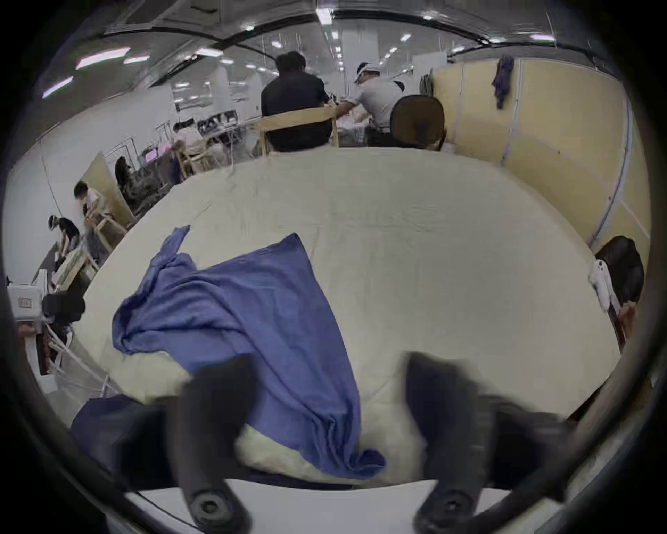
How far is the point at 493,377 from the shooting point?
0.178 metres

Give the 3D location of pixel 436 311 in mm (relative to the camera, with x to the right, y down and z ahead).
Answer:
(149, 64, 259)

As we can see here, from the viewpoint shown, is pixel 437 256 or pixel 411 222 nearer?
pixel 437 256

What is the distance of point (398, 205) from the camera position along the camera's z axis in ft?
1.495

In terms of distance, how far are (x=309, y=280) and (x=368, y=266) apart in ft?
0.336

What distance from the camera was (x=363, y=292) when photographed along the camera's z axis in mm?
295

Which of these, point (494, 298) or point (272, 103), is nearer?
point (494, 298)

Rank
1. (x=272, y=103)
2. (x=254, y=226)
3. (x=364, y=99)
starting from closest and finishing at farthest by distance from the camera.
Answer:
(x=254, y=226)
(x=272, y=103)
(x=364, y=99)

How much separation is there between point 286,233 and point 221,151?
4.794 metres

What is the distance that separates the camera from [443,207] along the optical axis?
44.5 cm

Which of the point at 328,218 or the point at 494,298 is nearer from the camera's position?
the point at 494,298

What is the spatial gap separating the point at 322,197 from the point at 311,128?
84.9cm

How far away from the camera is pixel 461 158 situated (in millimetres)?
801

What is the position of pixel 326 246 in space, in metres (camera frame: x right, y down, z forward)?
(-0.014, -0.039, 0.372)

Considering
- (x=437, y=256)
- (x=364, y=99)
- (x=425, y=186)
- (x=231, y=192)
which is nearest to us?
(x=437, y=256)

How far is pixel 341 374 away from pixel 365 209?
364mm

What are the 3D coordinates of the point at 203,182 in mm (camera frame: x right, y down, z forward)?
(-684, -443, 823)

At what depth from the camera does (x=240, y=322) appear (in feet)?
0.882

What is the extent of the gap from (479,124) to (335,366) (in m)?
2.243

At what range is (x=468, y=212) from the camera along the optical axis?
426mm

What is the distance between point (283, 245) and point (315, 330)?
0.195 meters

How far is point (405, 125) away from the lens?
1.048 meters

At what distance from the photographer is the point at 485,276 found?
289 mm
